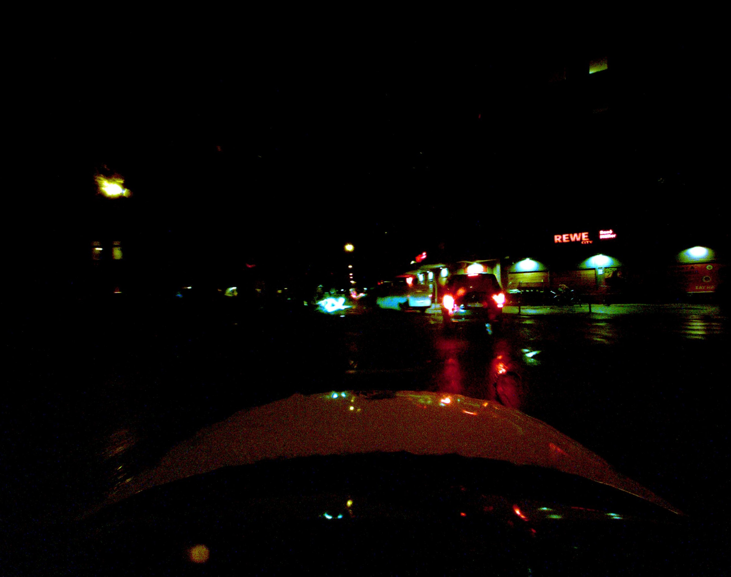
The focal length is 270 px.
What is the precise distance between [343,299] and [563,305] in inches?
1025

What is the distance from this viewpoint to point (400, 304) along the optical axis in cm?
1757

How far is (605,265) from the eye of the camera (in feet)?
59.5

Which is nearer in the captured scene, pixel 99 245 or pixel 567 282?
pixel 567 282

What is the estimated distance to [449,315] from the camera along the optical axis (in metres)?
9.02

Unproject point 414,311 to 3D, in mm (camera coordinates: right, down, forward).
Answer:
(2807, 1539, 17256)

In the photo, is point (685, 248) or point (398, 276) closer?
point (685, 248)

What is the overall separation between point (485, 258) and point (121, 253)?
37.2 m

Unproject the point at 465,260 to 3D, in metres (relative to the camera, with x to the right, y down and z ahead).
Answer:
(7.51, -2.04, 21.56)

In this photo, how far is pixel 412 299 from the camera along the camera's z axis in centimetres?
1697

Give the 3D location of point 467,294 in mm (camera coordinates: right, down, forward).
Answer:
(3154, 255, 8883)

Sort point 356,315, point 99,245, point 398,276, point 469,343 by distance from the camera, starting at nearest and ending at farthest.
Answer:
point 469,343, point 356,315, point 99,245, point 398,276

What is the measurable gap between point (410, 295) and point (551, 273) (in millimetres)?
10591

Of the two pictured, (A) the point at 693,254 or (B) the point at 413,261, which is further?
(B) the point at 413,261

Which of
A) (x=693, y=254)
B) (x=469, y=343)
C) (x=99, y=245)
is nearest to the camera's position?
(x=469, y=343)

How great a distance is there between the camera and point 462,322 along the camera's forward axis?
890 cm

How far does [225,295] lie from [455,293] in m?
27.2

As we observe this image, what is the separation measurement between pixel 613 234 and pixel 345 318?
1862cm

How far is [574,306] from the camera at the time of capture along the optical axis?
17570 mm

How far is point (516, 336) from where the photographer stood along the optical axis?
26.2 ft

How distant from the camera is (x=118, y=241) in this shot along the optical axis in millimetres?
26227

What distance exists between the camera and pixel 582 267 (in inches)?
731

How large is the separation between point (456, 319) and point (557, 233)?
607 inches
